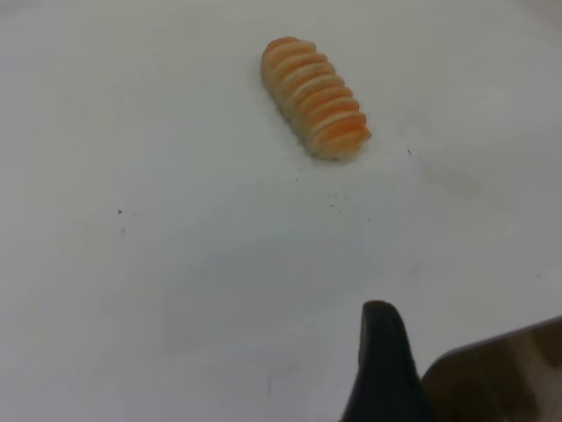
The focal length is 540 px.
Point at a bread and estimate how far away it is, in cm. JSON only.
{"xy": [311, 96], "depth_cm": 48.9}
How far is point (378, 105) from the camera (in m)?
0.530
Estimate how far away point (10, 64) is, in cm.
58.0
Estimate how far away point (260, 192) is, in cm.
49.2
